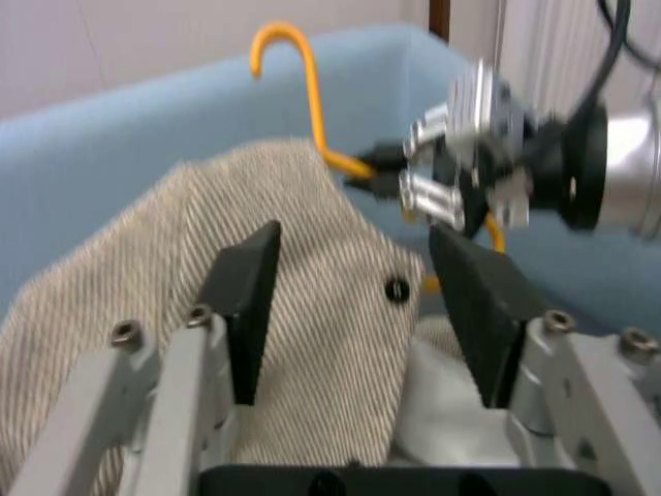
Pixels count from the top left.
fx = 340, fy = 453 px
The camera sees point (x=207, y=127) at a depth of 57.1 centimetres.
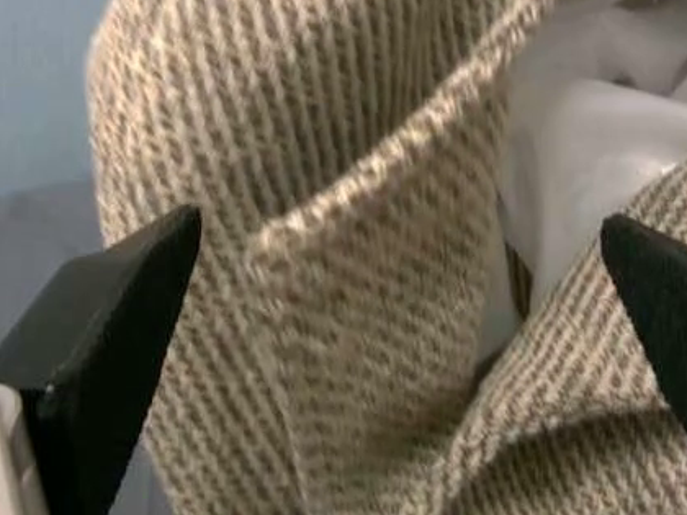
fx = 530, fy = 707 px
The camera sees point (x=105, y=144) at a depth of 14.1 centimetres.
